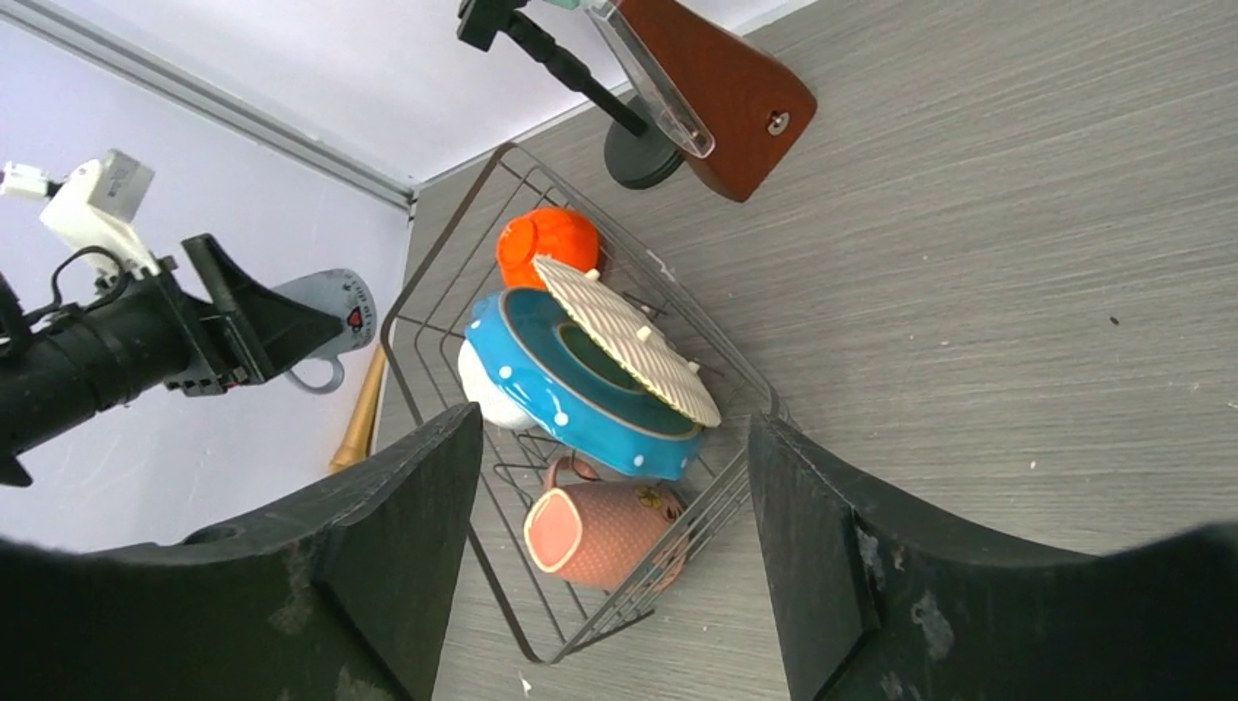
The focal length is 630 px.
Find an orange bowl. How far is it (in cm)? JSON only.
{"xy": [552, 232], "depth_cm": 59.1}
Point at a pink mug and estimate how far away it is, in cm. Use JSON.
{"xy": [594, 522], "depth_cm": 41.2}
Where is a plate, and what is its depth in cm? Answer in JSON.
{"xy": [599, 310], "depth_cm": 39.6}
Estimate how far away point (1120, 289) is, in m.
0.363
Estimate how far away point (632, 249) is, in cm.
61.5
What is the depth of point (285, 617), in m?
0.065
